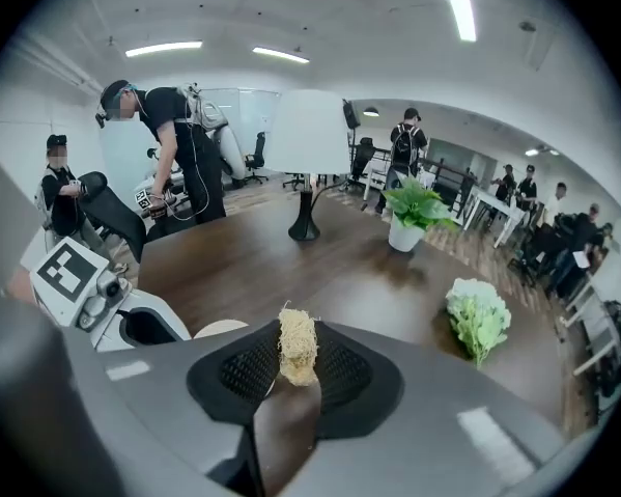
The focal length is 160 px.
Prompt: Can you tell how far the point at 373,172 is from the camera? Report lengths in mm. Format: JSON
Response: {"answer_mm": 2735}

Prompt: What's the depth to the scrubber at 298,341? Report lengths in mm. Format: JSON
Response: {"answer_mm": 95}

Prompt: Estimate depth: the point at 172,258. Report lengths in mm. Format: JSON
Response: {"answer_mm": 337}

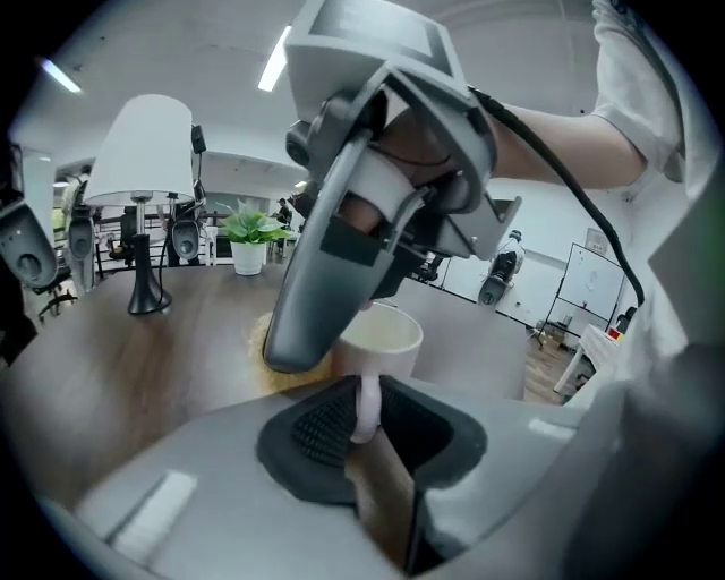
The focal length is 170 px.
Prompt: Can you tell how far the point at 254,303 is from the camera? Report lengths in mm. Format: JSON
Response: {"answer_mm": 309}

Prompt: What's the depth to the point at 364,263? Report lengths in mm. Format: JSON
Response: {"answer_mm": 71}

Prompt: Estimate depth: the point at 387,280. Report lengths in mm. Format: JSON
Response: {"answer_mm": 127}

